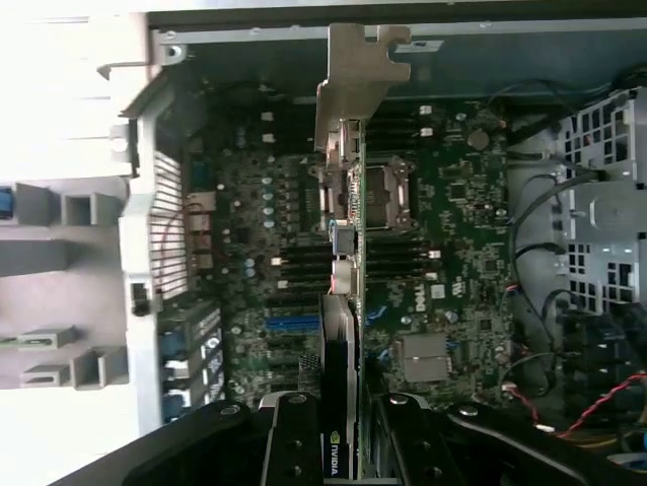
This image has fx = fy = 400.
What's the depth of pixel x=360, y=69 in this frame in millimetres? Digits only.

113

what's the real distance pixel x=194, y=359 to pixel x=397, y=363
Answer in millimetres. Digits only.

197

How far apart, point to point, are pixel x=39, y=399 and pixel x=289, y=37 in millimetres? Digits only.

423

Quick one: pixel x=39, y=399 nearer the lens than pixel x=194, y=359? Answer yes or no.

no

